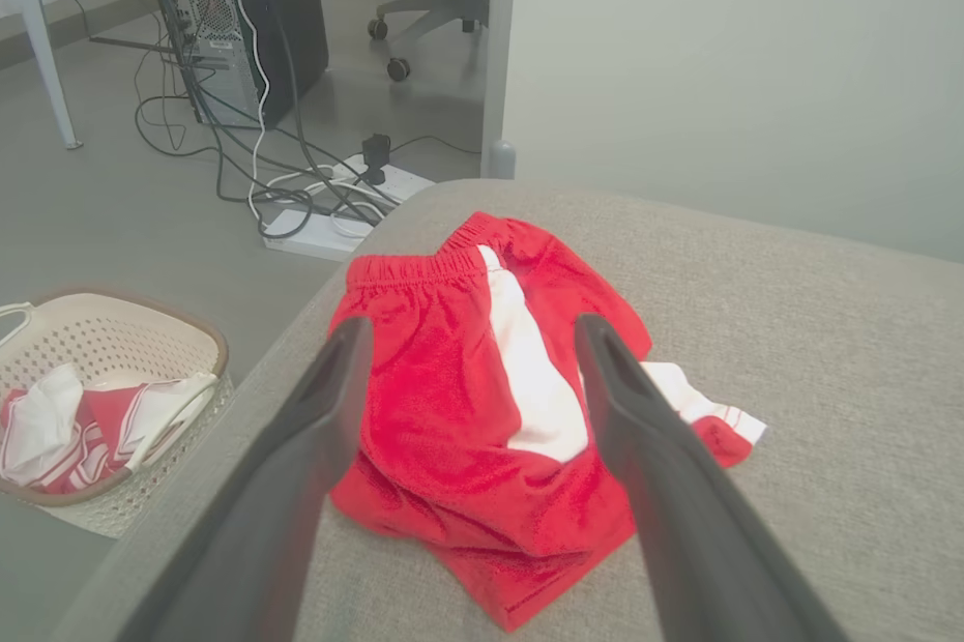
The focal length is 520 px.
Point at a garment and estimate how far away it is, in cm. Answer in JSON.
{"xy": [478, 478], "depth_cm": 18.6}
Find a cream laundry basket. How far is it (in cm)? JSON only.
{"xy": [134, 344], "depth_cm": 64.0}
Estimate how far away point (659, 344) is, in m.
0.28
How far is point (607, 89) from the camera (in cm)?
66.0
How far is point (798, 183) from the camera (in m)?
0.65
